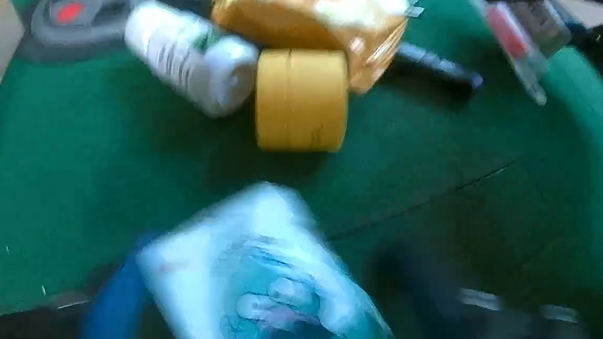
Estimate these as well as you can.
Planning a pinch grasp on the tape roll seen at (301, 101): how wide is it?
Answer: 3.4 cm
Which is farther from the spot the photo was taken from, the padded parcel seen at (312, 11) or the small carton seen at (269, 313)?
Answer: the padded parcel
How much distance lies between the bottle seen at (190, 59) and the tape roll seen at (301, 101), point to point?
Answer: 5.1 cm
Find the depth of the bottle seen at (190, 59).
Answer: 12.9 cm
At what distance from the camera does the tape roll seen at (301, 101) appear?
Answer: 11.4 cm
